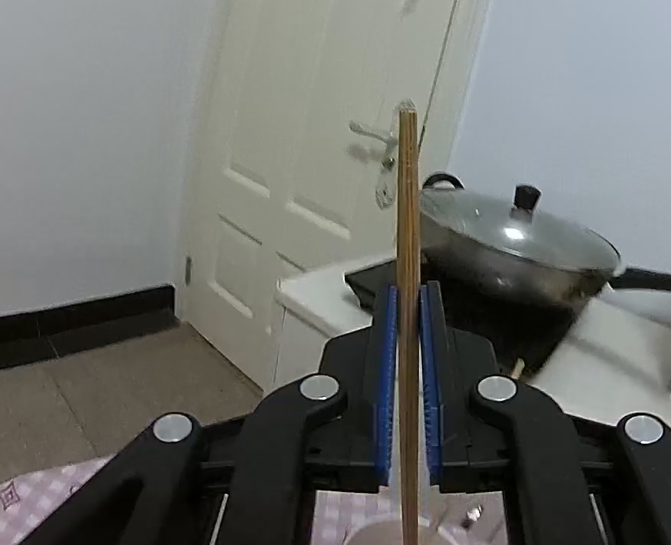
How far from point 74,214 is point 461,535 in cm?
147.9

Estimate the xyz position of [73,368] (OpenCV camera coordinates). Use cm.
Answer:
(-88.2, 35.9, 140.4)

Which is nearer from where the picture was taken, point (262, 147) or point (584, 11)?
point (584, 11)

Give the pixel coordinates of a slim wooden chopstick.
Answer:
[407, 242]

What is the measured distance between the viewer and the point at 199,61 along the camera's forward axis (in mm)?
1492

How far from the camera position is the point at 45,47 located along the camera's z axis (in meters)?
1.093

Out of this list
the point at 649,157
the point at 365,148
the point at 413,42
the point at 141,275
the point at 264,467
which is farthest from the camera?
the point at 141,275

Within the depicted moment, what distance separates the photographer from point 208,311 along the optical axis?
171.8cm

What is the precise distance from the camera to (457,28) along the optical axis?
0.883 meters

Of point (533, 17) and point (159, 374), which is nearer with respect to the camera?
point (533, 17)

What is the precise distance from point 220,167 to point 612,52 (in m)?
1.212

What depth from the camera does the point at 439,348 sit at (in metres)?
0.092

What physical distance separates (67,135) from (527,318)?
1376 millimetres

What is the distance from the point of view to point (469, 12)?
0.855 m

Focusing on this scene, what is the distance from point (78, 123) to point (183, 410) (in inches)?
36.93

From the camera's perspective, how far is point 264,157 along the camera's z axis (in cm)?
136.2

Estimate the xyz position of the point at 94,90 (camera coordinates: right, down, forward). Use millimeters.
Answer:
(-780, -521, 1275)

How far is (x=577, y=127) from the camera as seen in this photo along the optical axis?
30.54 inches
